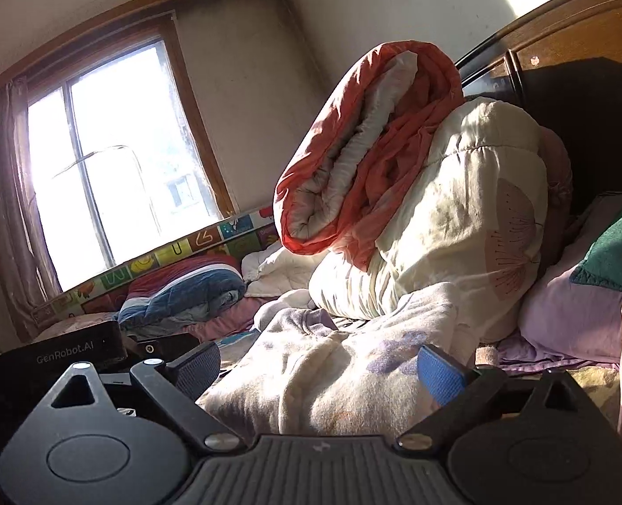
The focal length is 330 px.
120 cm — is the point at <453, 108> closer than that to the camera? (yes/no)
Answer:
Yes.
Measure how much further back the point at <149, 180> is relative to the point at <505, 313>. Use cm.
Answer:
118.1 cm.
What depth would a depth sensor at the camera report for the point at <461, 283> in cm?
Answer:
40.3 cm.
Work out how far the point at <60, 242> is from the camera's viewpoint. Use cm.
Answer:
142.3 cm.
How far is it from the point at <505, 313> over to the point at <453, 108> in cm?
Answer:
40.9 cm.
